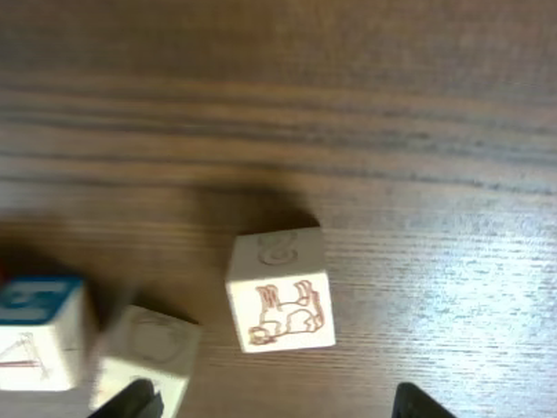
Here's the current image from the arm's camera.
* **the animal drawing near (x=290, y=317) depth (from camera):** 13.9 cm
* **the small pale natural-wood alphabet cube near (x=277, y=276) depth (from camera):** 13.3 cm
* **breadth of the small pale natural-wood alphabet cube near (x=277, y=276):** 3.0 cm
